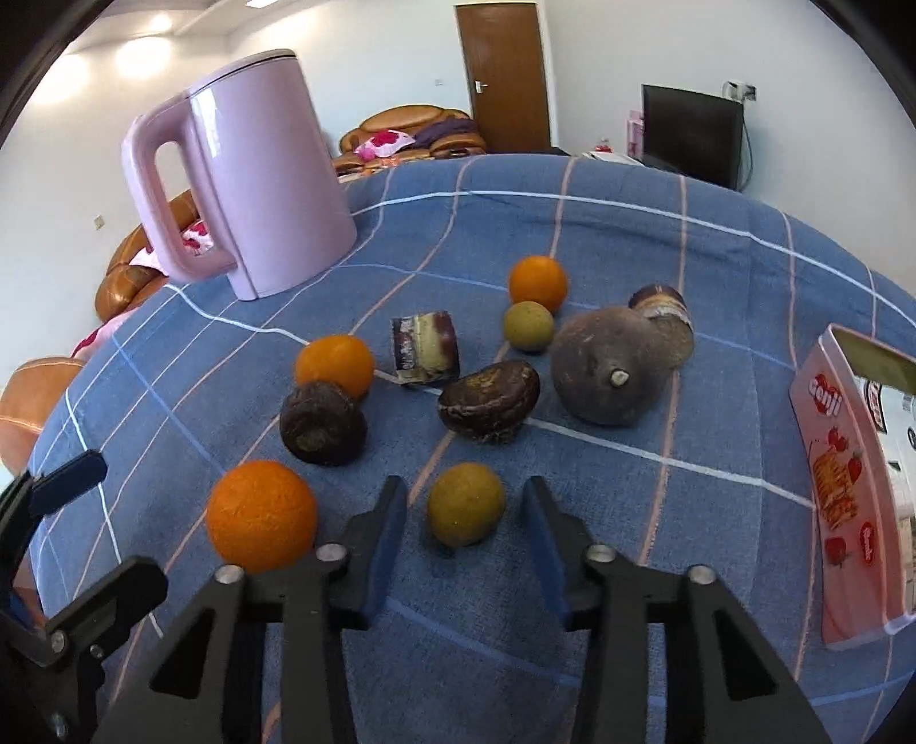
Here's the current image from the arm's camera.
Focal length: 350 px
If the image is cropped to the columns between its left edge and the pink kettle's center, is the small yellow-green fruit seen at x=467, y=511's center inside the crop?
no
If the pink kettle had been mistakenly moved to exactly where the small yellow-green fruit seen at x=467, y=511 is, which way would it need to go back in the image, left or right?
left
Treating the image as a 2D array with row 0 at the bottom, is the small yellow-green fruit seen at x=467, y=511 in a higher-numbered row than the pink kettle?
no
Someone ordered these by distance from the lens, farthest first: the small yellow-green fruit seen at x=467, y=511, then the pink kettle. Is that correct or wrong?
wrong
